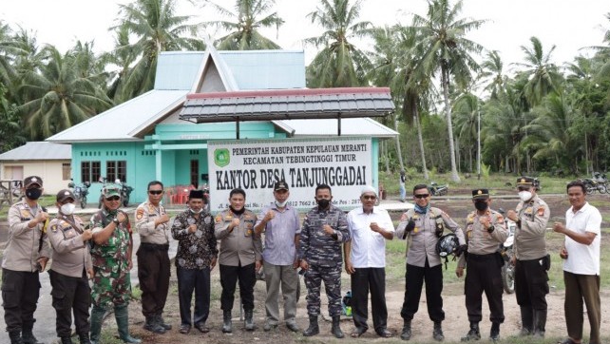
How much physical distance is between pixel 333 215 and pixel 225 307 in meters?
1.55

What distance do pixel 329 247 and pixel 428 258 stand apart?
1016 mm

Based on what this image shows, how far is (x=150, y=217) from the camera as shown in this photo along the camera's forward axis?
5789mm

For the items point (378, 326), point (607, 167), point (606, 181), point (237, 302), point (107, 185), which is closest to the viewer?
point (378, 326)

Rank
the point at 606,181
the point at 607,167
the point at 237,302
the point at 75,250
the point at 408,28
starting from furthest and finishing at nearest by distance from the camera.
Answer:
the point at 607,167, the point at 408,28, the point at 606,181, the point at 237,302, the point at 75,250

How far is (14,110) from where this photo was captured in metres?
35.4

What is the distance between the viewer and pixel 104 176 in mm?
21896

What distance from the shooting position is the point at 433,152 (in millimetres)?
57070

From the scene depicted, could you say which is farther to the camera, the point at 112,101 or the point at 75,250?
the point at 112,101

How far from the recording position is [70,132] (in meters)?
22.0

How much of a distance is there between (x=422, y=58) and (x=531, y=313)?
1143 inches

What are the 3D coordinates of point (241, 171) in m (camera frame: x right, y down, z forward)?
(-0.75, -0.01, 6.67)

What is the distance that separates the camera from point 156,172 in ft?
68.4

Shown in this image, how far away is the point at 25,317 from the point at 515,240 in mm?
4817

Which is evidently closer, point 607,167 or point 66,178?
point 66,178

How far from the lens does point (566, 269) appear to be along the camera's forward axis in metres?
5.47

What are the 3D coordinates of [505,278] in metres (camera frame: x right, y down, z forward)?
(2.77, 1.47, 7.80)

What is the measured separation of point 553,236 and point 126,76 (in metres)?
26.2

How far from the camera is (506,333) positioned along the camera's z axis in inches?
239

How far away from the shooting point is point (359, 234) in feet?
19.6

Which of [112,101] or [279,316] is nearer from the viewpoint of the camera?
[279,316]

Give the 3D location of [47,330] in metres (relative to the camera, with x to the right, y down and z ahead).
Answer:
(-2.65, 1.63, 5.73)

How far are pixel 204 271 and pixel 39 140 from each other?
36.8 metres
